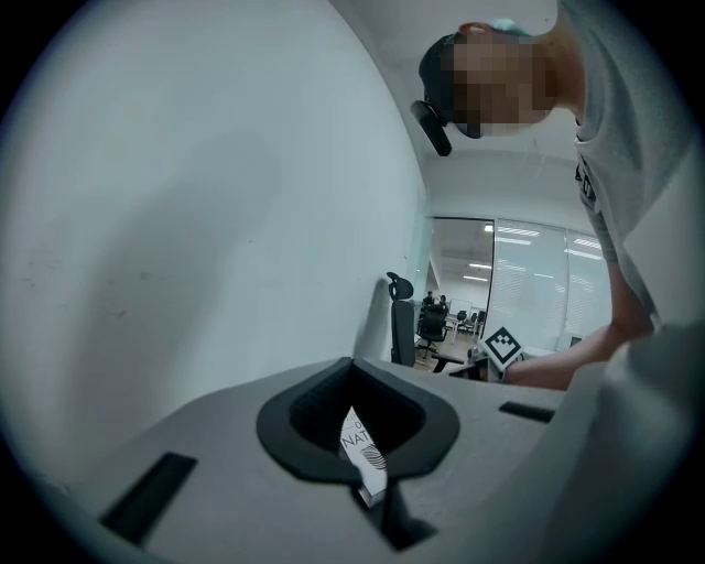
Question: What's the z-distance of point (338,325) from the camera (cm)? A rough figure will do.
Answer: around 76 cm

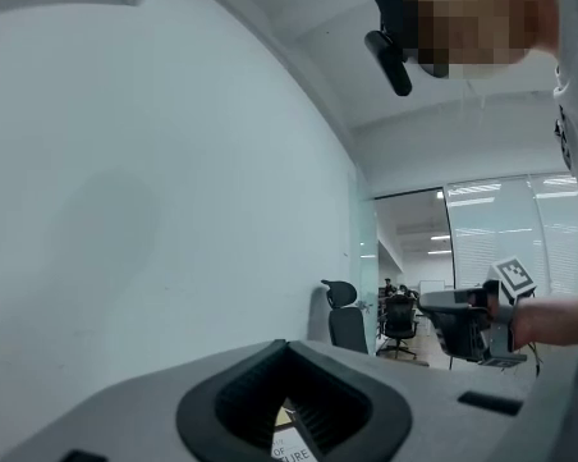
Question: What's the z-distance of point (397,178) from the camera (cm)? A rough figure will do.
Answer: around 241 cm

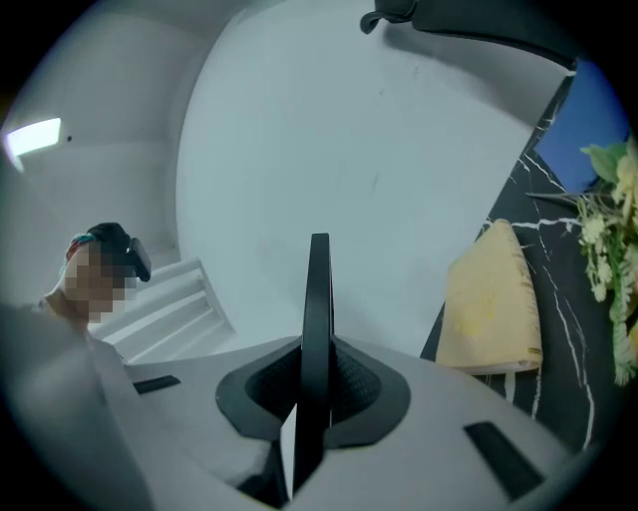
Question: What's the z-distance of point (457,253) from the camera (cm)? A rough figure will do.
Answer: around 34 cm

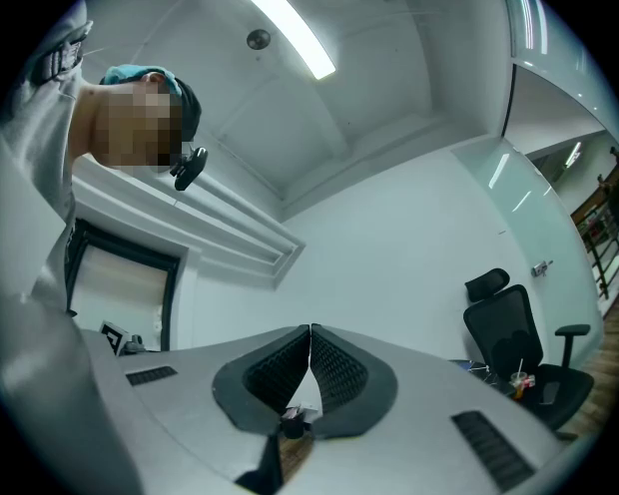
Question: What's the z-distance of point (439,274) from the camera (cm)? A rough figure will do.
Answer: around 94 cm

